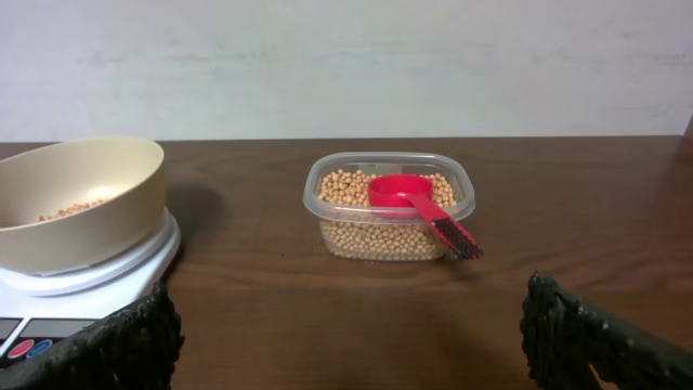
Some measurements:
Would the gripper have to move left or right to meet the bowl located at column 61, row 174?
Left.

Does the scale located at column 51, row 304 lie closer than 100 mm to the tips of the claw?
No.

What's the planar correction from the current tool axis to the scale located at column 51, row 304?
241 mm to the left / 131 mm down.

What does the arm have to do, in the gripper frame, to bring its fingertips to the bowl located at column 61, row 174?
297 mm to the left / 63 mm down / 265 mm forward.

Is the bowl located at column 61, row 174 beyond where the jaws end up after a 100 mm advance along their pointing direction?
Yes.

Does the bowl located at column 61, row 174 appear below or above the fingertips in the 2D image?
Above.

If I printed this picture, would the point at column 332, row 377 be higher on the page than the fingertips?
No.

